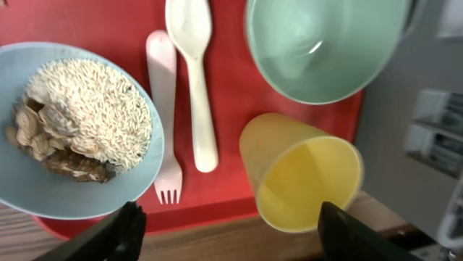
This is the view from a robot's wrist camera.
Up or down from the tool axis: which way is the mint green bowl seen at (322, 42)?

up

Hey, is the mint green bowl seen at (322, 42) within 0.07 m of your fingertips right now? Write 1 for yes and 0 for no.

0

